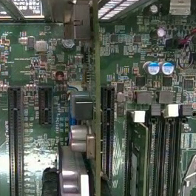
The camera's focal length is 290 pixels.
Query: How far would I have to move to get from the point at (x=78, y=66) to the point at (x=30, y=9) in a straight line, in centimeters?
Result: 5.0cm
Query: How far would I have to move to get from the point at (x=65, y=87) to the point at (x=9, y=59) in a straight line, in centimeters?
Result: 4.2cm
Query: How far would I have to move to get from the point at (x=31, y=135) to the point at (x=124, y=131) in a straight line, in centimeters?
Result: 6.5cm
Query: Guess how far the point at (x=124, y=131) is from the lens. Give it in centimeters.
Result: 20.8cm
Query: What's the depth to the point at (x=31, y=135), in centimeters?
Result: 19.8cm
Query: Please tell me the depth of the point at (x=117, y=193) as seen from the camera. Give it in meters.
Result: 0.212m
